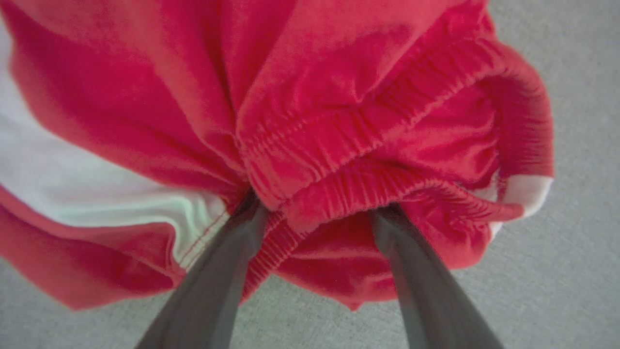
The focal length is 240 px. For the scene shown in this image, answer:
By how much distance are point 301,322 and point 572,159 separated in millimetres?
166

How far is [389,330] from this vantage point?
0.126m

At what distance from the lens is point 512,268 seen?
0.412ft

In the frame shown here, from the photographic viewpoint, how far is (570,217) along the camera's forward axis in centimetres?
12.5

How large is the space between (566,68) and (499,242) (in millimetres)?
94

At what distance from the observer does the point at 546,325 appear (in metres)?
0.137

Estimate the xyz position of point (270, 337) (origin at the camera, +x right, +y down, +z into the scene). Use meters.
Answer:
(-0.019, 0.089, 0.122)

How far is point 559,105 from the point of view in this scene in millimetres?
112

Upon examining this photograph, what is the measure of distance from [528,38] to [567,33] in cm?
2.6

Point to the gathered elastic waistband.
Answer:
(368, 117)

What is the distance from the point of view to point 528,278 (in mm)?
128

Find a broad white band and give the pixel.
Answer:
[72, 189]

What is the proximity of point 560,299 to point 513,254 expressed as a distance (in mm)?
56

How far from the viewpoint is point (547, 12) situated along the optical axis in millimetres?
106

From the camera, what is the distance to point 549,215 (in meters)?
0.122

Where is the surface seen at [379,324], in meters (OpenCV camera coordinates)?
(0.039, 0.083, 0.124)
